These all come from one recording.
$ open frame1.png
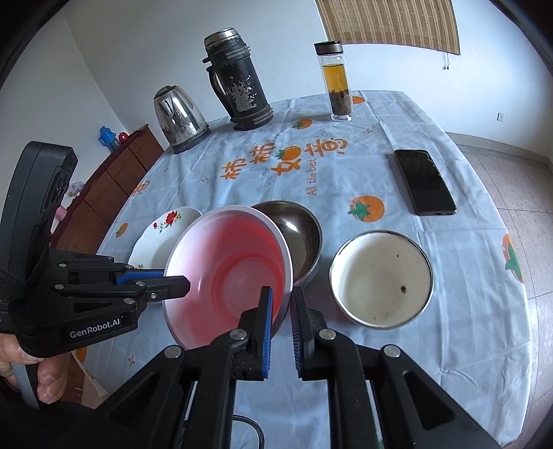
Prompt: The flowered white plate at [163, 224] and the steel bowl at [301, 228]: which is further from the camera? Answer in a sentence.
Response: Of the flowered white plate at [163, 224] and the steel bowl at [301, 228], the more remote from the camera is the flowered white plate.

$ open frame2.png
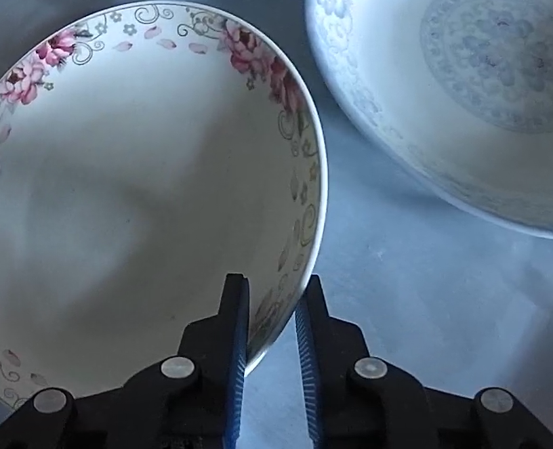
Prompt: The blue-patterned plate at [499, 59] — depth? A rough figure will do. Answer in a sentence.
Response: The picture puts the blue-patterned plate at [499, 59] at a depth of 150 mm.

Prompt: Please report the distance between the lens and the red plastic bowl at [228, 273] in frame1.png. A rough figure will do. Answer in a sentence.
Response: The red plastic bowl at [228, 273] in frame1.png lies at roughly 189 mm from the camera.

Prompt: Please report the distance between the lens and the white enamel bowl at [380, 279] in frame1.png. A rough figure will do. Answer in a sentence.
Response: In camera coordinates, the white enamel bowl at [380, 279] in frame1.png has a depth of 228 mm.

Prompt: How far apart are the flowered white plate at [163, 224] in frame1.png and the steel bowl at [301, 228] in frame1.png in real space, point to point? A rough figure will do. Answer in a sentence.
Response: Taking depth into account, the flowered white plate at [163, 224] in frame1.png and the steel bowl at [301, 228] in frame1.png are 270 mm apart.

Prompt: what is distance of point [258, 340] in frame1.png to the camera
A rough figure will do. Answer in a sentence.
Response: The camera is separated from point [258, 340] in frame1.png by 77 mm.

